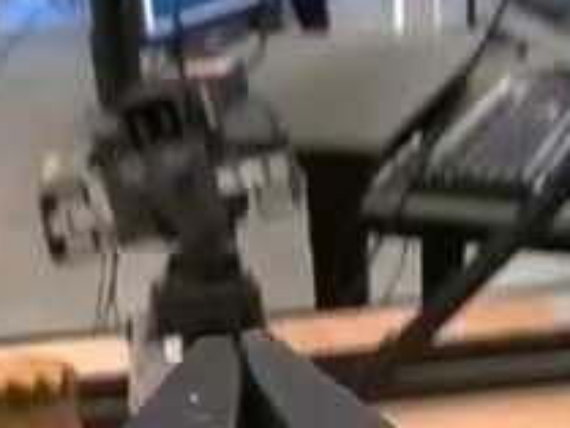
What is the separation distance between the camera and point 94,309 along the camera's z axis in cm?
294.8

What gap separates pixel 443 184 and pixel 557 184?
34.2 cm

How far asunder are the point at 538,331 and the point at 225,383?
2.889 feet

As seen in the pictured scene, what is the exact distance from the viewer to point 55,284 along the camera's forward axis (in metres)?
3.142

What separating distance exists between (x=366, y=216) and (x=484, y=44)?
0.581 meters

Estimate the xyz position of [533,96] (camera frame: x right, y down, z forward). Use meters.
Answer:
(0.369, -0.177, 1.398)

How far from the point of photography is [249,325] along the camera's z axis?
79.7 cm

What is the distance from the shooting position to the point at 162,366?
34.57 inches

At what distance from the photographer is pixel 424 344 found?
0.843 meters

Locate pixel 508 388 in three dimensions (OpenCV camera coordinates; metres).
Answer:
(0.207, 0.165, 0.861)

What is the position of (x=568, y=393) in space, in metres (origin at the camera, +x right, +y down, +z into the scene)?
(0.259, 0.167, 0.855)

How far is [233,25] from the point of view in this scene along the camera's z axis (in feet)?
4.196

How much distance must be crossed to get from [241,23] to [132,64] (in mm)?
259

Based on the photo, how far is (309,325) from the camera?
0.978 metres

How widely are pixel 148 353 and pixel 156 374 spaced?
41 mm

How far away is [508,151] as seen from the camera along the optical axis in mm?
1178

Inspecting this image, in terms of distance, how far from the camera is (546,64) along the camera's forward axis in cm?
155.5
